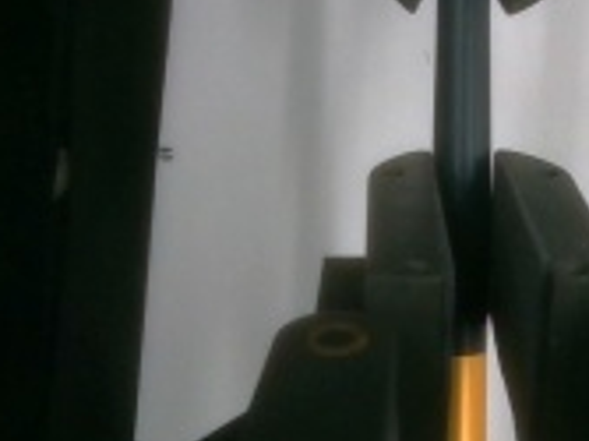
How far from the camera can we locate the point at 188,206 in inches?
6.54

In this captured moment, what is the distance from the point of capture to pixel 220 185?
0.166m

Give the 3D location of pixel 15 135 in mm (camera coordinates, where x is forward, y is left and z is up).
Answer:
(179, 61, 19)

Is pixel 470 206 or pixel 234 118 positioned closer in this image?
pixel 470 206

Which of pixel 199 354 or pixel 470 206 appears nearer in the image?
pixel 470 206

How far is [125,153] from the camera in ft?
0.544

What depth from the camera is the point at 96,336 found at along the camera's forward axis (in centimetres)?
16.8

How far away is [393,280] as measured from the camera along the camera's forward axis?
0.072 metres

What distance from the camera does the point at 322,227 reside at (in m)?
0.166

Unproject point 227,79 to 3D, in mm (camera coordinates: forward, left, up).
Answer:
(165, 14, 30)

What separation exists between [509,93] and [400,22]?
2.9 cm

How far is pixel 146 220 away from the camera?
6.54 inches

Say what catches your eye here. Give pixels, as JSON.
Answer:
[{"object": "thin dark blue stick", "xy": [463, 72]}]

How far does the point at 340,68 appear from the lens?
6.47 inches

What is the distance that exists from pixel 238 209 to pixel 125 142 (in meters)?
0.027

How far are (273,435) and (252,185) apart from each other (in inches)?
4.31

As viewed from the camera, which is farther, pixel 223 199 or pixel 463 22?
pixel 223 199
